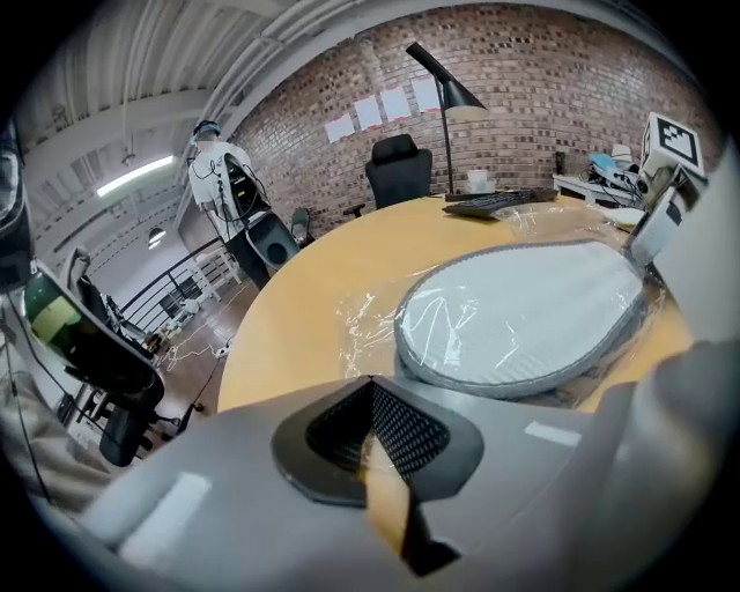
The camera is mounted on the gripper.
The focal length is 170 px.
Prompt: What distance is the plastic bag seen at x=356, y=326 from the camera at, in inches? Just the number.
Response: 6.4

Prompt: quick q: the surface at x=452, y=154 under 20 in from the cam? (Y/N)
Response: N

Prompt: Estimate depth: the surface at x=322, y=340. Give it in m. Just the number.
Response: 0.160

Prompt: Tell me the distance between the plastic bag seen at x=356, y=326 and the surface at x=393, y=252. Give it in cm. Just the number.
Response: 15.8

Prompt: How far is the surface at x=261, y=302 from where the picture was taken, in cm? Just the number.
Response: 26.7

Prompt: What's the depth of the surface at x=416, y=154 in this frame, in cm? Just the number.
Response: 104.8

